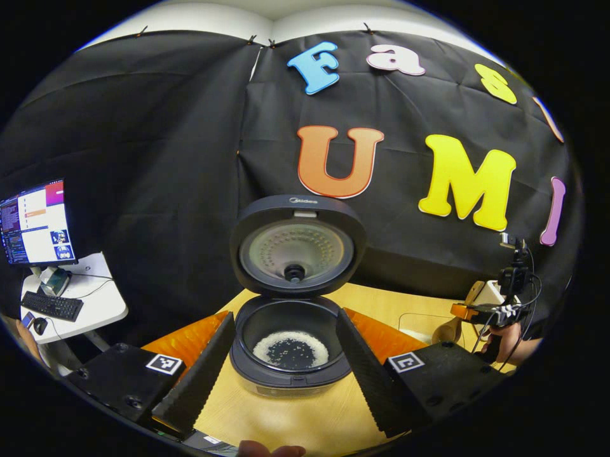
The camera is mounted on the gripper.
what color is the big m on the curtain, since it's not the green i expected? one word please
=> yellow
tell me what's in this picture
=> a wide-angle view past two gripper jaws shows an open rice cooker with some white rice in it on a wooden table, with colorful letters on a black curtain behind and a monitor on a small desk to the left.
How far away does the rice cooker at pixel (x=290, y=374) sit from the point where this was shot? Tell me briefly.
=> I'd say 0.206 m.
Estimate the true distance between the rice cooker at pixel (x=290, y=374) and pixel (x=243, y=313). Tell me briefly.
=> Around 0.164 m.
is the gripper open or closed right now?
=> the gripper is open.
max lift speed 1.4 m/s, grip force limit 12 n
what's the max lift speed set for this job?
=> 1.4 m/s
